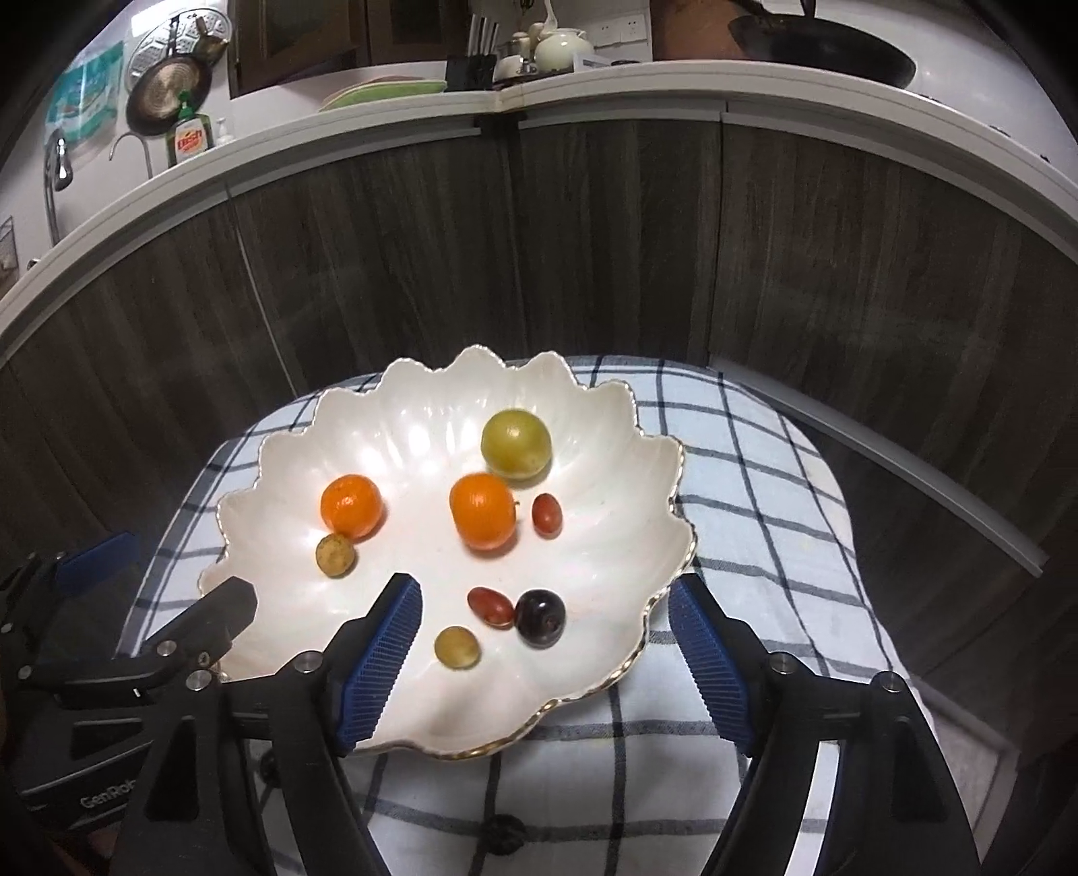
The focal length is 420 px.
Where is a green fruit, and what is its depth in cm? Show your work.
Pixel: (514, 445)
Endpoints: (481, 444), (551, 444)
Apparent span = 551 − 481 = 70 px
True span ≈ 4.6 cm
Depth = focal length × true span / apparent span = 420 × 4.6 / 70 = 27.6 cm
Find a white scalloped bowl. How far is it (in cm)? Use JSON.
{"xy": [409, 433], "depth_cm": 31.2}
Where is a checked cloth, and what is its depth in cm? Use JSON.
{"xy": [623, 783], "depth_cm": 15.0}
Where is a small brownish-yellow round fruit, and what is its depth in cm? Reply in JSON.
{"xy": [335, 554], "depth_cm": 23.2}
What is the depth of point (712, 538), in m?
0.249
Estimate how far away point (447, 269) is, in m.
0.611
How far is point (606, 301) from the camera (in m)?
0.605
